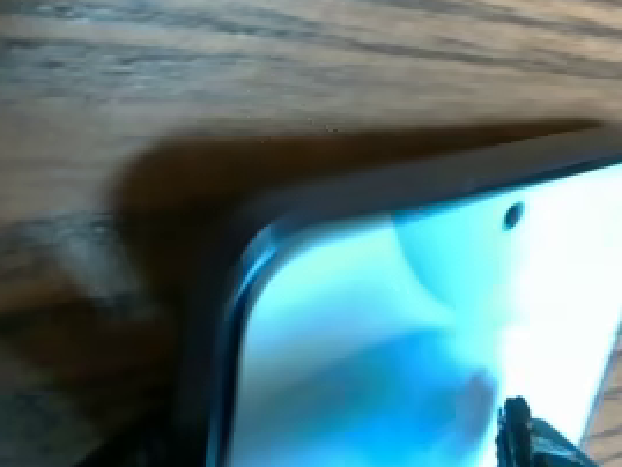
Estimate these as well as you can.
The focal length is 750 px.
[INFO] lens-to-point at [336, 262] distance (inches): 3.3
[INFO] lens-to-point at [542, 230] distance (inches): 3.8
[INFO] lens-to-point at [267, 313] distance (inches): 3.3
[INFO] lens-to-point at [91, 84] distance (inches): 2.9
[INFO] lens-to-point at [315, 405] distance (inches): 3.6
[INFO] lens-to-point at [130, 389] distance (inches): 3.7
